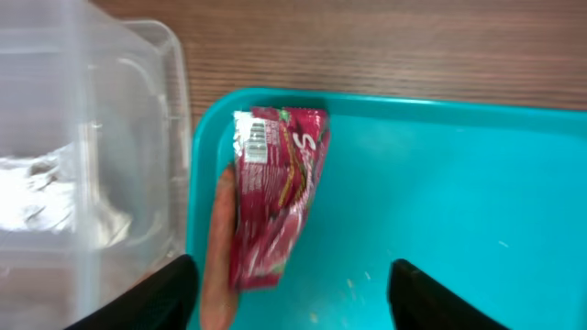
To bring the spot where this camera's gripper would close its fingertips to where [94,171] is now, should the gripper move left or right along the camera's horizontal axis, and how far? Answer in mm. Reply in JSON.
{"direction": "left", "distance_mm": 94}

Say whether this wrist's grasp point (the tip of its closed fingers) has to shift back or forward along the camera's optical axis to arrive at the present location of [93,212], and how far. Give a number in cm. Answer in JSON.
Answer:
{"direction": "forward", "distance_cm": 4.5}

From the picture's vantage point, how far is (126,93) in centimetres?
19.8

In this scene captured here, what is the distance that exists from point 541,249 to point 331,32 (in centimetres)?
21.4

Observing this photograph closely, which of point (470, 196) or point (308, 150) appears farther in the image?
point (470, 196)

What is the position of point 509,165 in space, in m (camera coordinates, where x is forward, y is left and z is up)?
(0.205, -0.150, 0.000)

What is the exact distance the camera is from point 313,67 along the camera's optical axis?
21.8 cm

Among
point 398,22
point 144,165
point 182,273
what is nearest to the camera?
point 182,273

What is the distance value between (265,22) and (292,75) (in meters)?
0.044

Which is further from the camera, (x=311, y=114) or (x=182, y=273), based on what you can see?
(x=311, y=114)

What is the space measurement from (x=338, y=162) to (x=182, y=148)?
0.392 ft

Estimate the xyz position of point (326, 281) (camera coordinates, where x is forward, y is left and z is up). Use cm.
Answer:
(22.8, -2.4, -8.9)

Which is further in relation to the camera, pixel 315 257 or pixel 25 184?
pixel 25 184

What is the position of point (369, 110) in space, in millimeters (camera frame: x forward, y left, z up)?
(208, -52, 39)

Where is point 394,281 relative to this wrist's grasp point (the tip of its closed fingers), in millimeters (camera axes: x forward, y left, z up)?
(-5, -32, -2)

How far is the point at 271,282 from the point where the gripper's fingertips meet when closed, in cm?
12.8

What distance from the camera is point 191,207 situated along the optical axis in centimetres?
22.2

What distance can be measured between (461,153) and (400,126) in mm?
47

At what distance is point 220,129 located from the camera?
0.223 m

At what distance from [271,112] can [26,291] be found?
0.909 ft

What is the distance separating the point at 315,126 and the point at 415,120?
0.251 feet

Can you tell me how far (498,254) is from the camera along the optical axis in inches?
8.32

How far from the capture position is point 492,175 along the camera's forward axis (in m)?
0.207

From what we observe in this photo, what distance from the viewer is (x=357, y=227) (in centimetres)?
22.1

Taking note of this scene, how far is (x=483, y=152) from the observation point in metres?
0.207

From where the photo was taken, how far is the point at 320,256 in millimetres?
227

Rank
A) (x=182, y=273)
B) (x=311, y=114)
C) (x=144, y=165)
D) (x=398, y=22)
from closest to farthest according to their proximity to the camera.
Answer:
(x=182, y=273), (x=311, y=114), (x=398, y=22), (x=144, y=165)
